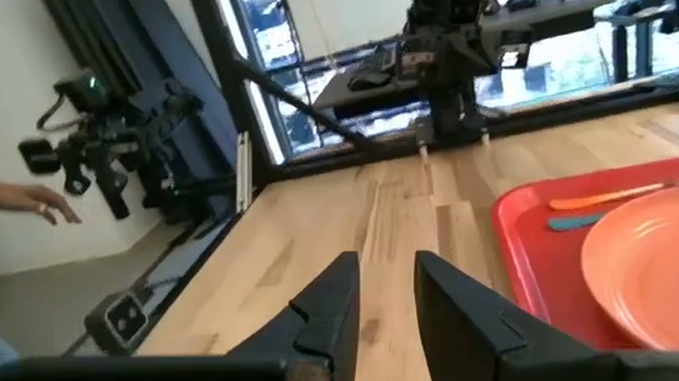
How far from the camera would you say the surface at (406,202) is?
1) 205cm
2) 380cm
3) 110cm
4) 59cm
4)

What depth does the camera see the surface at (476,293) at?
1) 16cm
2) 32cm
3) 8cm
3)

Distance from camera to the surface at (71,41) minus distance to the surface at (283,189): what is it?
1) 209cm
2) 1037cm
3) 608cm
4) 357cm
1)

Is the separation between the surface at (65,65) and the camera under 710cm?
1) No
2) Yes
2)

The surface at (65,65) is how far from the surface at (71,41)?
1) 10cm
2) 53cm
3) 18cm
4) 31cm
3)

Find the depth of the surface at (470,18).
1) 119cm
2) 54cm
2)

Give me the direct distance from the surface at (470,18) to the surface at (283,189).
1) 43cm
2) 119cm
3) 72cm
1)

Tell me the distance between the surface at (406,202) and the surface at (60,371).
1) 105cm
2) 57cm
2)

